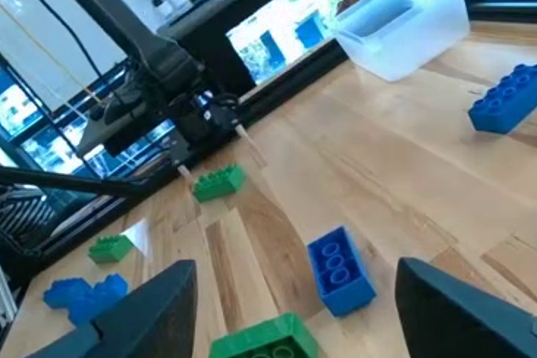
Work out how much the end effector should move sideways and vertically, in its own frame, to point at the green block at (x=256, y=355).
left by 1.2cm and down by 14.5cm
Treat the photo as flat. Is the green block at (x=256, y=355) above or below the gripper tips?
below
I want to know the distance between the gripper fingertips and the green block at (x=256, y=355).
21.0cm
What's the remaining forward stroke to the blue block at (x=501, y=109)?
27.7cm
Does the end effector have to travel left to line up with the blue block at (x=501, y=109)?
nope
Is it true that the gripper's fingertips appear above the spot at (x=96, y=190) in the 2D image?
nope
